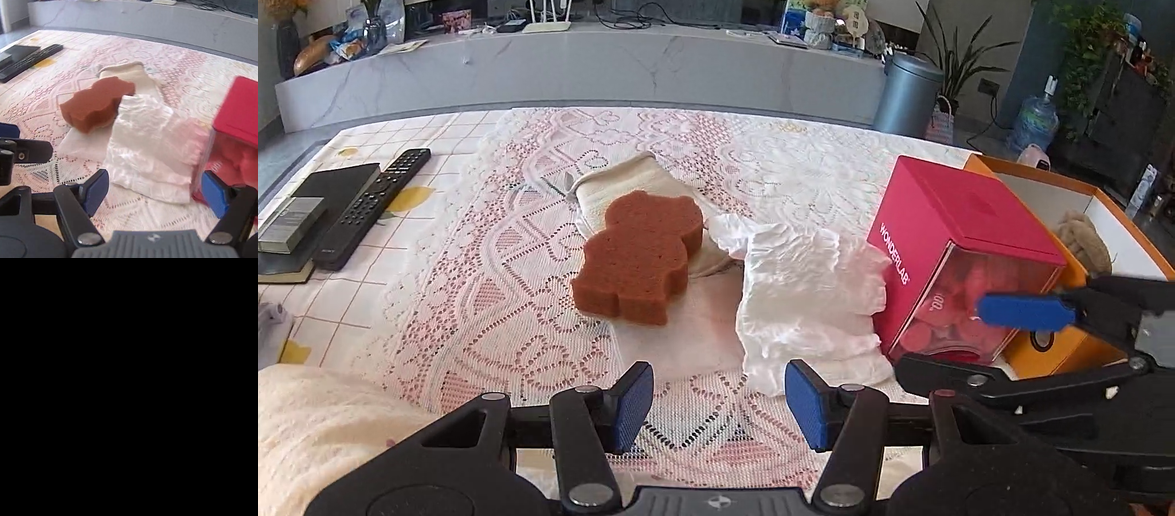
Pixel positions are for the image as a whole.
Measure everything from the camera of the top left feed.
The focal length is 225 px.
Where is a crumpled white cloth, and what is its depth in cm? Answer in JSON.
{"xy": [151, 146], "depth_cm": 26.0}
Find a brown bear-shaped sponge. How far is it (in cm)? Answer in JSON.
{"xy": [97, 106], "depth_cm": 31.3}
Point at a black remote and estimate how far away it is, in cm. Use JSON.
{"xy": [29, 63], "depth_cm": 49.6}
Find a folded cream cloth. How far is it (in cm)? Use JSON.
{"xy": [126, 73], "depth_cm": 42.9}
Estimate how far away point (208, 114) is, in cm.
38.5
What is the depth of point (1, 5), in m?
1.83
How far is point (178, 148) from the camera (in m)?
0.26
